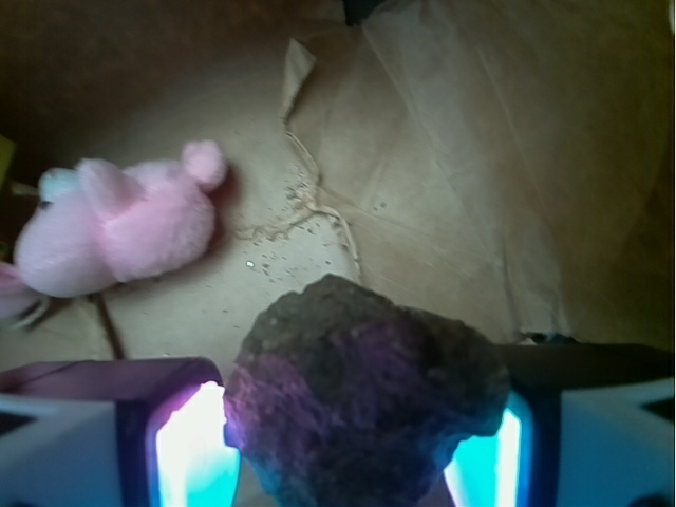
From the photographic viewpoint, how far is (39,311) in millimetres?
139

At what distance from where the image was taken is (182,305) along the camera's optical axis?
0.144m

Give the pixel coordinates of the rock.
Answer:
(364, 396)

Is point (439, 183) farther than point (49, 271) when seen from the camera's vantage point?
Yes

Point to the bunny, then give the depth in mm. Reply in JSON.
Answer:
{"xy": [116, 226], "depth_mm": 108}

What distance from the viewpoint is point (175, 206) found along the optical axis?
11.4cm

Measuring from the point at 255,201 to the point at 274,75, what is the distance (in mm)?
59

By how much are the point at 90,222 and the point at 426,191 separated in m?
0.128

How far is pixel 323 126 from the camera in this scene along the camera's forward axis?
0.498 feet

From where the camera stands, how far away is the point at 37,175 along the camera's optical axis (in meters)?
0.146

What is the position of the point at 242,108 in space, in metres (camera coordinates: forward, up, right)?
(0.155, 0.067, -0.035)

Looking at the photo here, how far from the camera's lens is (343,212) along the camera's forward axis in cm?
14.9

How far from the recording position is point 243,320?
0.145 m

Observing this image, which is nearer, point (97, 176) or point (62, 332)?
point (97, 176)

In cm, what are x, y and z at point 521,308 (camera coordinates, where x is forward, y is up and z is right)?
(14.4, -2.1, 8.4)

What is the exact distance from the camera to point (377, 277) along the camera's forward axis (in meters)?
0.146

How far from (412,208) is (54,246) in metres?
0.133

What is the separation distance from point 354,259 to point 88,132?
13.1 centimetres
